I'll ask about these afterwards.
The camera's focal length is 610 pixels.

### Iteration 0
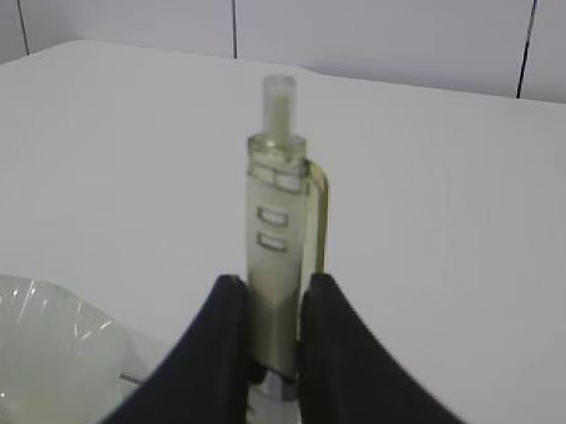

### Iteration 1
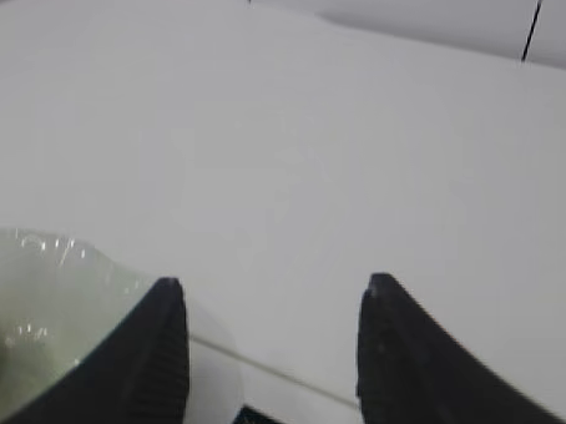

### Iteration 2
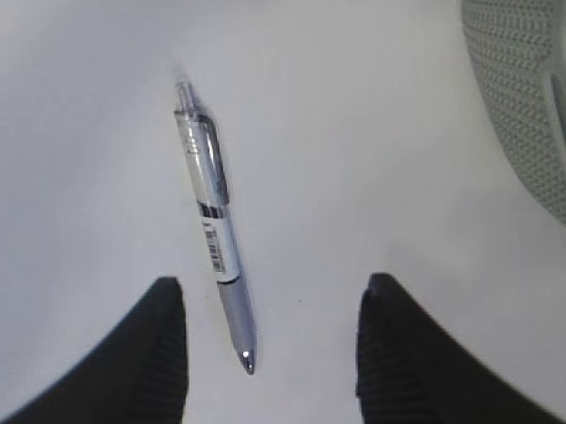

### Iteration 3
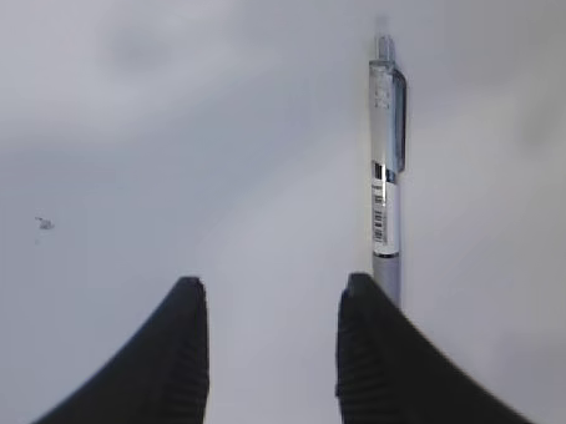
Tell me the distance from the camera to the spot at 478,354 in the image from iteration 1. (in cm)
40.1 cm

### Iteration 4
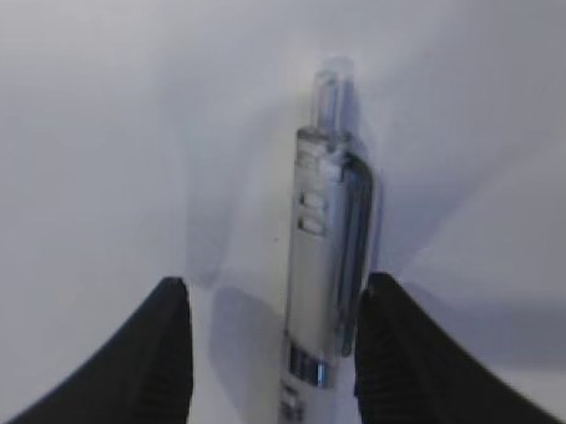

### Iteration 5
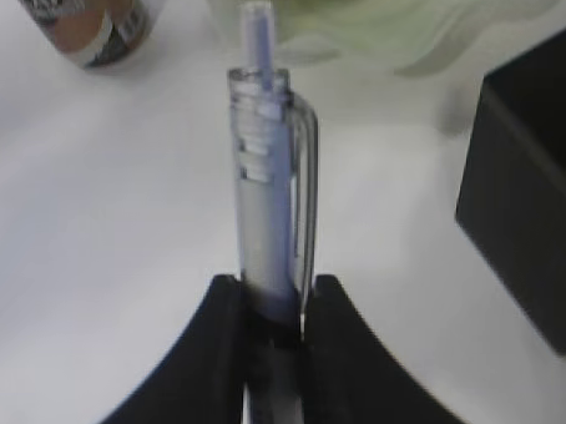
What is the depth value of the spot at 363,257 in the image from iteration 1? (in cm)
46.6 cm
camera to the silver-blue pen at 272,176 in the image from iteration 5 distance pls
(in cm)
10.7 cm
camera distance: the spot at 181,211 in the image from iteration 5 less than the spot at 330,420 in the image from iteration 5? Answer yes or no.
No
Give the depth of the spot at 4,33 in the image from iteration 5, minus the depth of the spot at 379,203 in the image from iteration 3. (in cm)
12.6 cm
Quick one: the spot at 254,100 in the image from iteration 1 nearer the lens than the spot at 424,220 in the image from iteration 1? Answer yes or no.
No
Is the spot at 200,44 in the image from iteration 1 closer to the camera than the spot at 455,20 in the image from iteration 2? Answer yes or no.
No
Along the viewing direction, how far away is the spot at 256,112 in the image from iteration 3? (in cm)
26.2 cm
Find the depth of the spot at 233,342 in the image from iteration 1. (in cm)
40.0 cm
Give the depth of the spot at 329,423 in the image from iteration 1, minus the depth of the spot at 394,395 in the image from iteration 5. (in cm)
27.9 cm
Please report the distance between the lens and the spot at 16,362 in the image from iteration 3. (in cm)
28.7 cm
